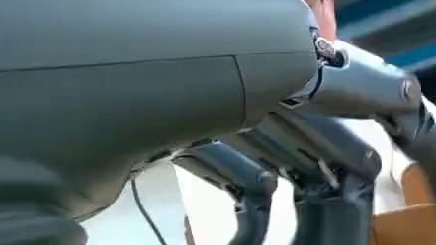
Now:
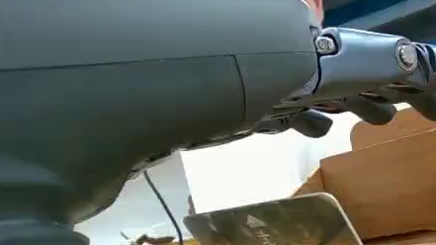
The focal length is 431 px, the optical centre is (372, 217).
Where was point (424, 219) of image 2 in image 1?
out of view
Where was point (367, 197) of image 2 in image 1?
out of view
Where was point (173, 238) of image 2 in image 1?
out of view
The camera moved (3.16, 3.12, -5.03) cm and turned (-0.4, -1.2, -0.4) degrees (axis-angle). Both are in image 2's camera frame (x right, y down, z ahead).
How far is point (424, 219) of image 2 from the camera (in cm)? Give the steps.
Match in image 1: out of view, so can't triangulate
Estimated depth ~ 22.2 cm
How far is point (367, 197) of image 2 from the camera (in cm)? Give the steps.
Match in image 1: out of view, so can't triangulate
Estimated depth ~ 23.0 cm
